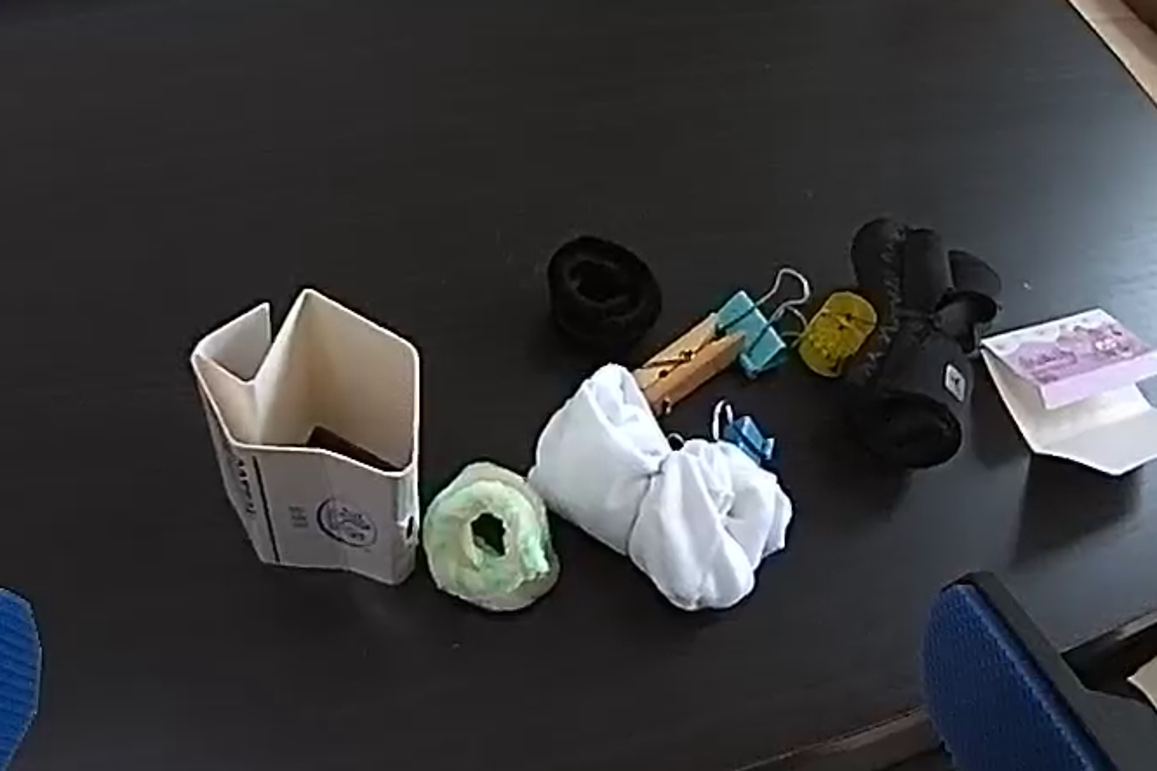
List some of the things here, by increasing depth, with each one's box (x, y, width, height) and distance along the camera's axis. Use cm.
1. white cloth: [529, 367, 263, 244], 26.6 cm
2. open cardboard box: [191, 291, 228, 292], 27.0 cm
3. green tape roll: [421, 461, 137, 152], 28.2 cm
4. black strap: [842, 218, 158, 252], 29.8 cm
5. wooden clothespin: [635, 313, 110, 99], 32.6 cm
6. yellow round object: [797, 291, 80, 88], 33.5 cm
7. teal binder clip: [713, 268, 98, 110], 33.7 cm
8. black tape roll: [546, 235, 117, 129], 34.5 cm

